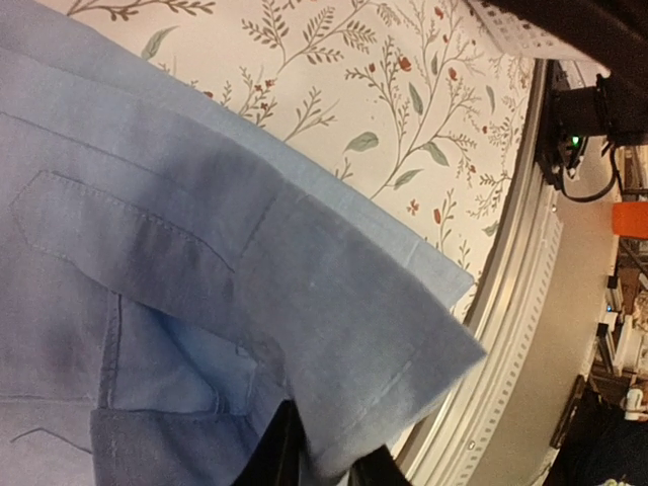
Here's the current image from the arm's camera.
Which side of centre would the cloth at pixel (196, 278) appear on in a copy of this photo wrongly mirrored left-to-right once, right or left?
right
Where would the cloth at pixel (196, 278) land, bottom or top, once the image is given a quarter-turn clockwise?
top
